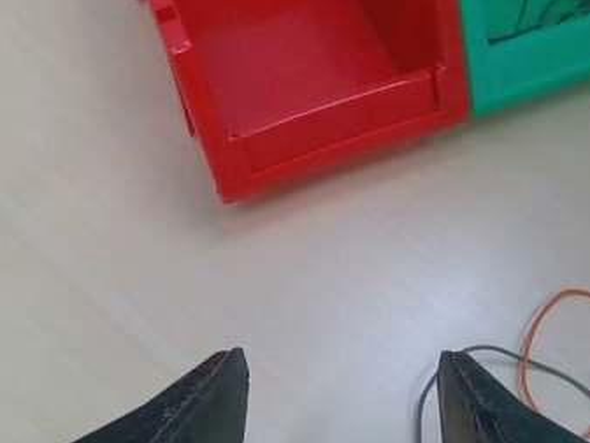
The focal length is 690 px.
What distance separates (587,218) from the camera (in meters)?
0.322

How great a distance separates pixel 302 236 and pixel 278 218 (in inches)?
0.57

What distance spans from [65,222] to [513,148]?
0.216 metres

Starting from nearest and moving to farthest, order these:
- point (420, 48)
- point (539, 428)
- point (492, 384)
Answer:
1. point (539, 428)
2. point (492, 384)
3. point (420, 48)

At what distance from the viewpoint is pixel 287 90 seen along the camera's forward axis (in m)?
0.352

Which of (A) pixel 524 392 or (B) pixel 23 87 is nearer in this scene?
(A) pixel 524 392

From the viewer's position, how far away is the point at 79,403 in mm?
287

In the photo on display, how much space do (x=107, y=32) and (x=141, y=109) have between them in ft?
0.167

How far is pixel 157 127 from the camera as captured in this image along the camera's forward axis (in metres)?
0.347

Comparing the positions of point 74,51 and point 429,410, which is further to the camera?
point 74,51

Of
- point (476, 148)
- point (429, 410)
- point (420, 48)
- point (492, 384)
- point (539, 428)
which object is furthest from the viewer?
point (476, 148)

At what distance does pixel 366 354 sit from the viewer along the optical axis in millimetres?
294

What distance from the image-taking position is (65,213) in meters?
0.327

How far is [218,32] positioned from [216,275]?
0.435ft

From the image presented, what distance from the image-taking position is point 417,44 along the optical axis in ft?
1.057

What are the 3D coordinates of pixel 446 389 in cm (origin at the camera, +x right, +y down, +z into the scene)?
(2.9, 3.2, 12.9)

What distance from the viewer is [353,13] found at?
14.71 inches

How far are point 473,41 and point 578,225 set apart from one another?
0.102 m

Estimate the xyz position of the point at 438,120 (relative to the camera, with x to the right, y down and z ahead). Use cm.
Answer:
(6.3, -4.4, 30.0)

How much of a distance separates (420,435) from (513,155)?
0.484 feet

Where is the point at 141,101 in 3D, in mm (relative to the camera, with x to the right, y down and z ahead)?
(-74, -58, 353)

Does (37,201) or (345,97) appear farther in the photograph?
(37,201)

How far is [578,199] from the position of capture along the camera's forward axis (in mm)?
327
